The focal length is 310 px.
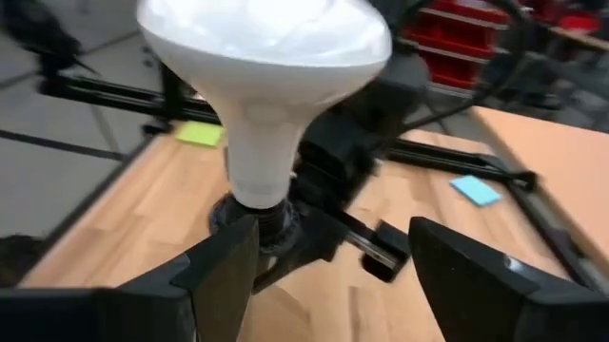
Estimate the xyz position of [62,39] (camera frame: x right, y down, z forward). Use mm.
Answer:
(-459, -251, 571)

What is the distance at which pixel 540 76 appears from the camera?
10.149 ft

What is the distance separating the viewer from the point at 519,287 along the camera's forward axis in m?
0.06

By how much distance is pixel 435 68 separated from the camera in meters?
3.02

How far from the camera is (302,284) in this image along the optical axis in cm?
38.0

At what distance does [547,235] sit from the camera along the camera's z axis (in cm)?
53.0

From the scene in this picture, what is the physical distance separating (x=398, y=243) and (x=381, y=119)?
98 mm

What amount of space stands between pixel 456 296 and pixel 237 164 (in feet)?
0.36

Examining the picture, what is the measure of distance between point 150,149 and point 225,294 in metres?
0.54

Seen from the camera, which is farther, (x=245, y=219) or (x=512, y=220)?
(x=512, y=220)

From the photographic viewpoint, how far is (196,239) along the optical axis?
0.41m

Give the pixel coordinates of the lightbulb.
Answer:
(262, 80)

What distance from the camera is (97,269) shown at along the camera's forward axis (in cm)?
34.9

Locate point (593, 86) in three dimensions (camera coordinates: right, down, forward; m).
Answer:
(2.508, -0.747, 2.652)

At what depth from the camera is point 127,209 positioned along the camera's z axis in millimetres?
424

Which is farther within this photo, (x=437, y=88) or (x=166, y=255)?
(x=437, y=88)

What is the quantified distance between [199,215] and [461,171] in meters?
0.54

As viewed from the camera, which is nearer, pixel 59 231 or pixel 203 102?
pixel 59 231
